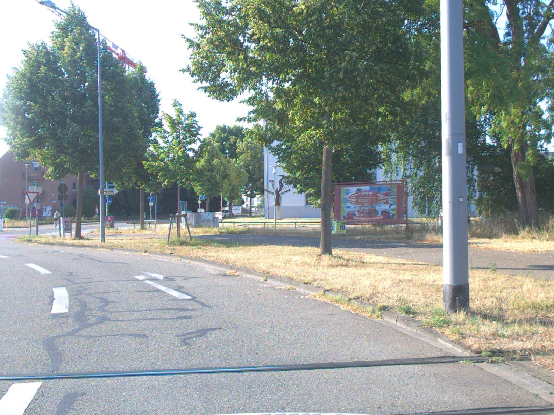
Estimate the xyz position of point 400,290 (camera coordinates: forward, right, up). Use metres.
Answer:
(9.93, 2.16, -1.38)

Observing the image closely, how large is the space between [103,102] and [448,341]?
26.0 m

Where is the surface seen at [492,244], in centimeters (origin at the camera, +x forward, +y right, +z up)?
(1971, 750, -122)

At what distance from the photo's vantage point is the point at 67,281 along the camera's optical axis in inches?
503

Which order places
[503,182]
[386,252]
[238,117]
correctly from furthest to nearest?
[503,182] > [386,252] > [238,117]

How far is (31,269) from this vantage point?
1534cm

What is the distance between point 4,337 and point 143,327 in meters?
1.68

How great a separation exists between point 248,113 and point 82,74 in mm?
16081

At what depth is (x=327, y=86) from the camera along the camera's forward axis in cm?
1306

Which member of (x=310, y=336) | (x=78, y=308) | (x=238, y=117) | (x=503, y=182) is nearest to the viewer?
(x=310, y=336)

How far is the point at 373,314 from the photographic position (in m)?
8.21

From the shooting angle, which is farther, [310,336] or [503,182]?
[503,182]

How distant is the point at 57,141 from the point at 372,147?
1528 centimetres

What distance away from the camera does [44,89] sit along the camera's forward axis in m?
27.9

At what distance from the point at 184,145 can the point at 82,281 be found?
1084cm

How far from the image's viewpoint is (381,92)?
44.0 feet

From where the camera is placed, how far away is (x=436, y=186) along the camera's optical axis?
29.8 meters

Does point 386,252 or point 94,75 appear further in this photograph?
point 94,75

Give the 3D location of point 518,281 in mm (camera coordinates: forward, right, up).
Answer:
(11229, 4783, -1388)

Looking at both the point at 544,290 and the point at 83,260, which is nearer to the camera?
the point at 544,290

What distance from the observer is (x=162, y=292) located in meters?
10.8

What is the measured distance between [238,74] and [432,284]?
22.2 feet

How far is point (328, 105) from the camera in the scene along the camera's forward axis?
494 inches
